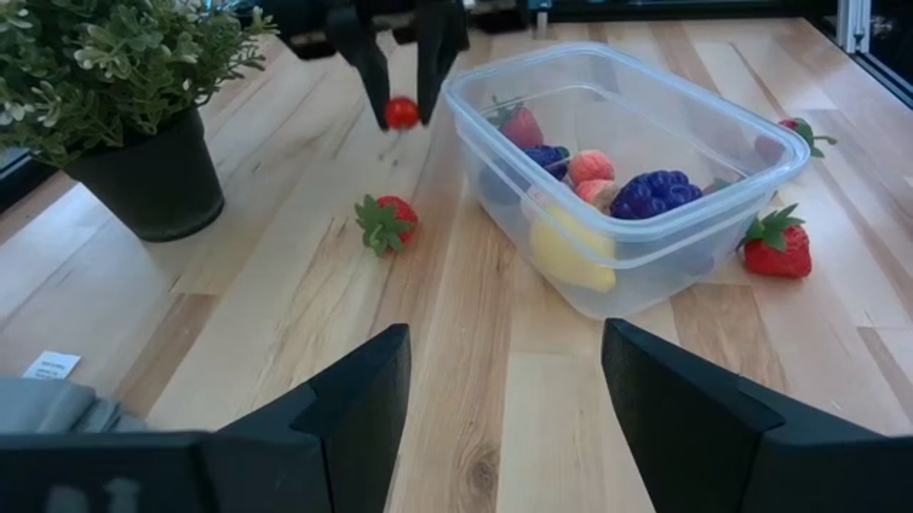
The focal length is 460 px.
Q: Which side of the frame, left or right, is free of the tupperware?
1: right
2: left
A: 2
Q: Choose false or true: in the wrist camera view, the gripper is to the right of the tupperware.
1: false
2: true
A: 1
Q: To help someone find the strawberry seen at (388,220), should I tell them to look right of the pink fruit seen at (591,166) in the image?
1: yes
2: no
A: 2
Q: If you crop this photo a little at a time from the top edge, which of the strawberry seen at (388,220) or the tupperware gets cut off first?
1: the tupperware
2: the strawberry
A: 1
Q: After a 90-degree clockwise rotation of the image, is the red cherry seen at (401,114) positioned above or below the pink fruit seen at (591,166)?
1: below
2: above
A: 2
